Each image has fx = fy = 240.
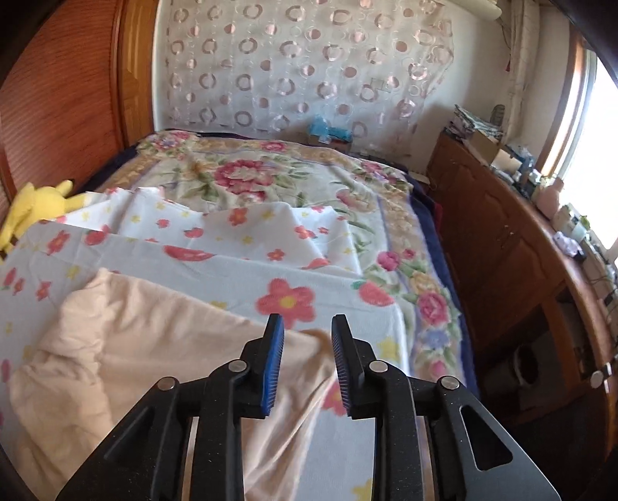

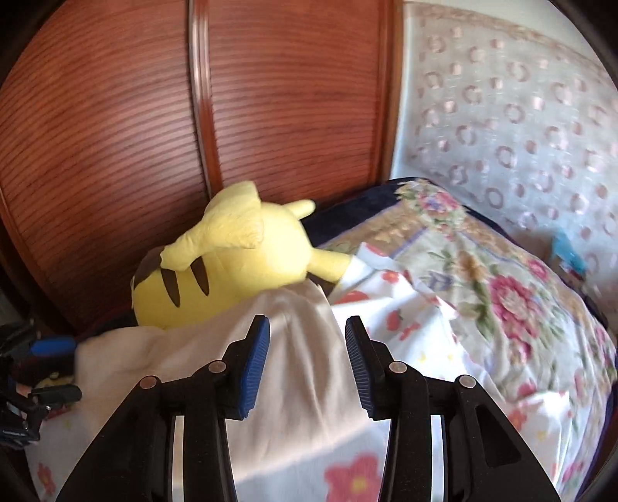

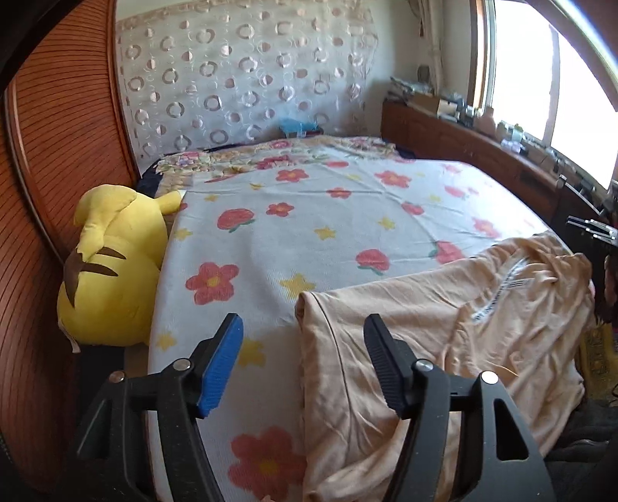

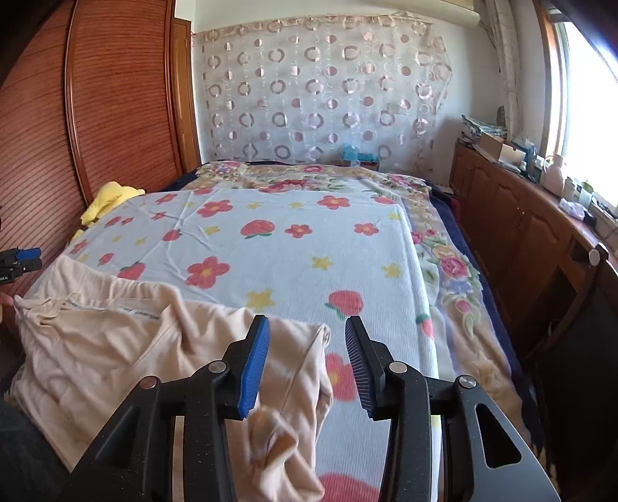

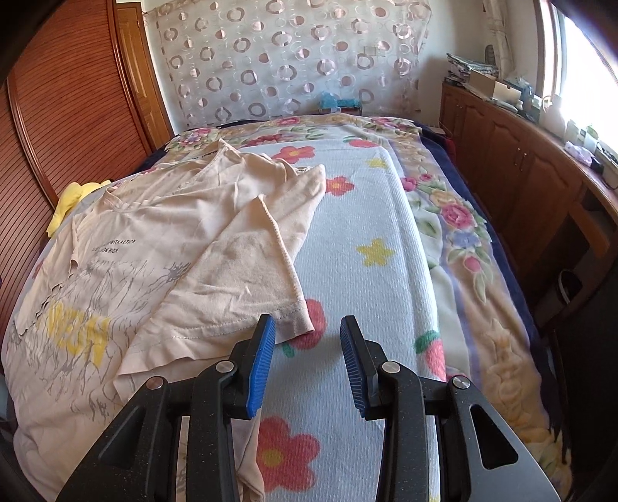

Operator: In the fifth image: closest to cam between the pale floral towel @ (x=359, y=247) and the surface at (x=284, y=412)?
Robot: surface at (x=284, y=412)
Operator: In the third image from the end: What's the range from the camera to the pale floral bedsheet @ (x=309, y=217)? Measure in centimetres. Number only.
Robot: 28.5
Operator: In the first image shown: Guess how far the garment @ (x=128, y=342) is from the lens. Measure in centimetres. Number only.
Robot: 19.3
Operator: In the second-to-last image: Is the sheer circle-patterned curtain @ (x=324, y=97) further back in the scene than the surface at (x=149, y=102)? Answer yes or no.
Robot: yes
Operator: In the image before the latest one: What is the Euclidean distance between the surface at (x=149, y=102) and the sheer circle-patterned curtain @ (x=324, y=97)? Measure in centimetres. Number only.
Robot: 135.5
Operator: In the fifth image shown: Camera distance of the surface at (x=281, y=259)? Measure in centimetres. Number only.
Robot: 15.6
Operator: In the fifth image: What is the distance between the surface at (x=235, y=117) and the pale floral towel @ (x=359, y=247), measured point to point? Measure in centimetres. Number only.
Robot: 212.0
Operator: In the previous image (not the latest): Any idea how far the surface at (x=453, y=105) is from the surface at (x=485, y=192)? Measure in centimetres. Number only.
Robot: 93.8
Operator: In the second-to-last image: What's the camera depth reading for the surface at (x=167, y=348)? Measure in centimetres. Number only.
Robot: 12.8
